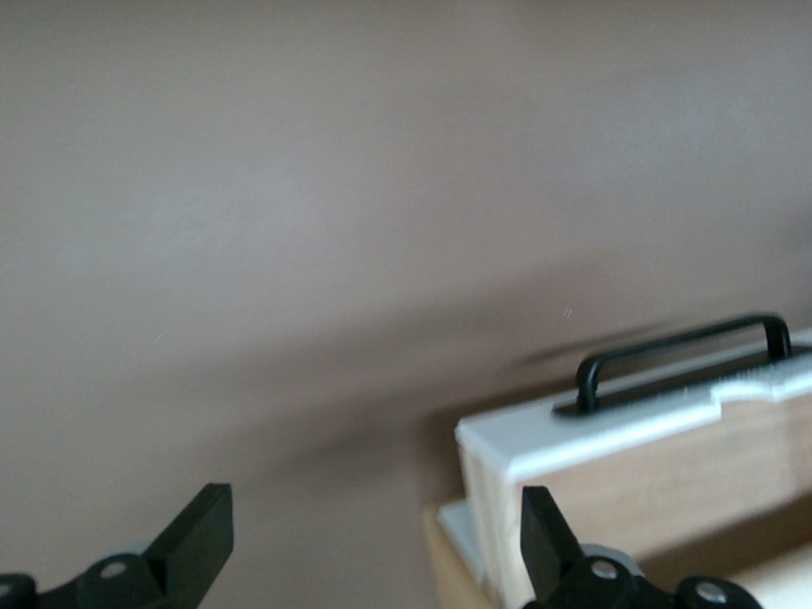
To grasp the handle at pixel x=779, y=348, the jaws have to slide right.
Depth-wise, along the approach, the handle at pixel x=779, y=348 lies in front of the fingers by 7.3 in.
